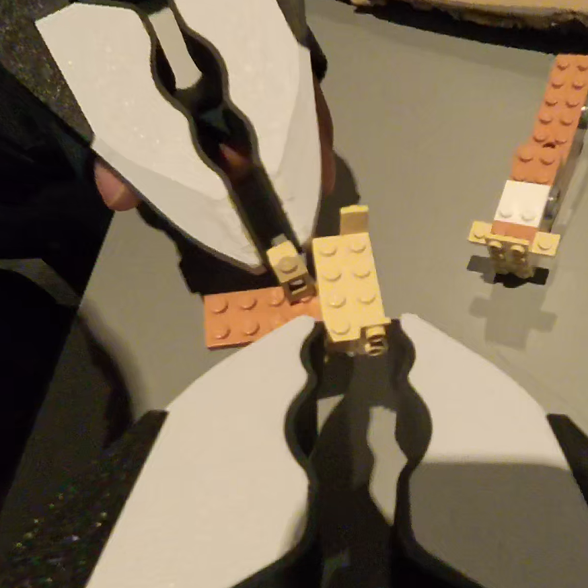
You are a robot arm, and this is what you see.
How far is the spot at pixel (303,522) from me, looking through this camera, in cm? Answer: Somewhere near 7 centimetres.
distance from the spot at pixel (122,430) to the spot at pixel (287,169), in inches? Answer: Close to 6 inches.
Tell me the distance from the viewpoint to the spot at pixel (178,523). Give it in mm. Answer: Depth: 73 millimetres.
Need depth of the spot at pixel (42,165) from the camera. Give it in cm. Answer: I'd estimate 32 centimetres.
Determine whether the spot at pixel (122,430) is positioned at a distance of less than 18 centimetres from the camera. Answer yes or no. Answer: No.
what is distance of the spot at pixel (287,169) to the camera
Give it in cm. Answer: It's roughly 15 centimetres from the lens.
